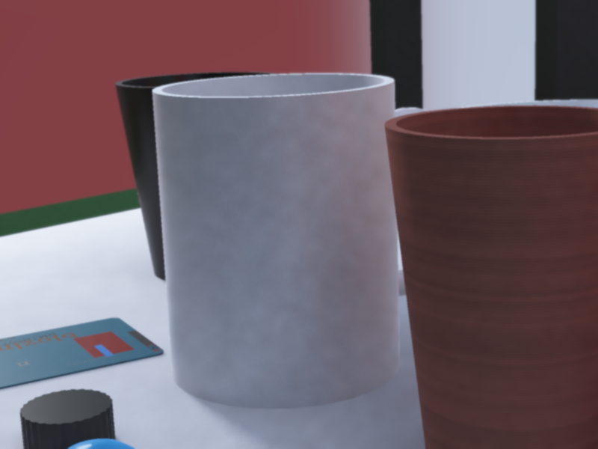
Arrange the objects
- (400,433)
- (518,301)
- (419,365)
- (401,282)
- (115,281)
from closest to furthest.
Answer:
1. (518,301)
2. (419,365)
3. (400,433)
4. (401,282)
5. (115,281)

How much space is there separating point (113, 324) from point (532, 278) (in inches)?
8.87

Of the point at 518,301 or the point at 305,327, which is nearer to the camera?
the point at 518,301

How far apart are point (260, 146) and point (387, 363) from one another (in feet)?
0.295

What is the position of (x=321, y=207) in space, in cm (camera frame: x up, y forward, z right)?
(0.5, 33.3, 0.7)

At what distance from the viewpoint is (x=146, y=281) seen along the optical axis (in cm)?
50.2

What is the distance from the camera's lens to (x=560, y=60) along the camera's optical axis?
2.547m

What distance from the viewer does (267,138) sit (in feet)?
1.068

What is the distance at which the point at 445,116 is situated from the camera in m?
0.304

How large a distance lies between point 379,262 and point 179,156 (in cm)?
7.4

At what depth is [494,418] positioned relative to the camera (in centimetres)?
27.0

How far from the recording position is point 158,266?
19.81 inches

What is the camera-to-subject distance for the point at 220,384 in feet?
1.145

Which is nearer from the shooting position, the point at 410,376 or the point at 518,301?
the point at 518,301

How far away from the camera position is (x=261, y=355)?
34.1 centimetres

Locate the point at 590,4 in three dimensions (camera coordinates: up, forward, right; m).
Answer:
(0.537, 2.606, 0.712)
